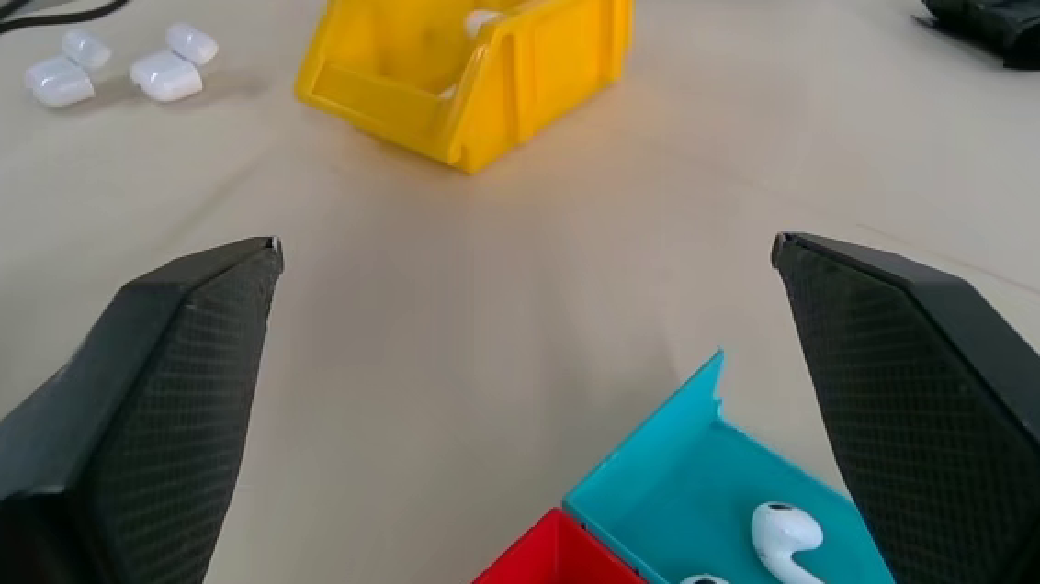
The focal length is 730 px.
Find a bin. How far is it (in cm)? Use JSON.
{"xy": [366, 78], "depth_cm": 39.7}
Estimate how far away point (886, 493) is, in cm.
7.4
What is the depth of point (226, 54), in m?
0.552
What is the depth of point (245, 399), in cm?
8.7
